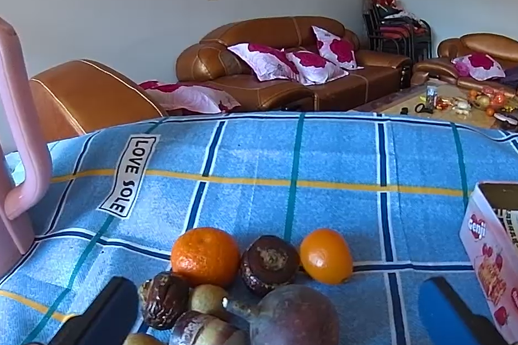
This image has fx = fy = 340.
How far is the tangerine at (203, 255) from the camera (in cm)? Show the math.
True span ≈ 4.6 cm
Endpoints: (171, 253), (240, 259)
Apparent span = √((240 - 171)² + (259 - 253)²) = 69 px
Depth = focal length · true span / apparent span = 340 · 4.6 / 69 = 22.7 cm
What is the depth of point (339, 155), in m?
0.302
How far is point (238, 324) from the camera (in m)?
0.193
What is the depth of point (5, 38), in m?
0.172
